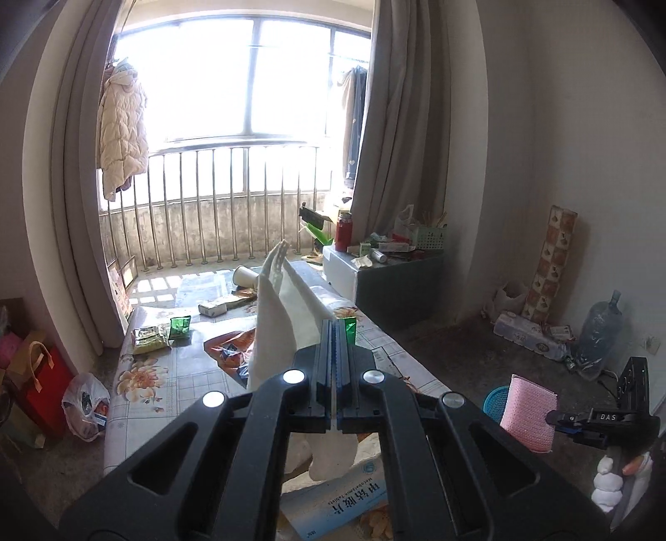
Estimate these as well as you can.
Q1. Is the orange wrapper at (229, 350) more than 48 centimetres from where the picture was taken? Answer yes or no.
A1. No.

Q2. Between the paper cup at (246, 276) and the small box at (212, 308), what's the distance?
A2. 20.6 centimetres.

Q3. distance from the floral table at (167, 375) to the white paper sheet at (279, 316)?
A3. 41.8 centimetres.

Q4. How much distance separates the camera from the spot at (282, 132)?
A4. 203.7 centimetres.

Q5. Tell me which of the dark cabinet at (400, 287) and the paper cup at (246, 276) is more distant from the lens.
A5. The dark cabinet.

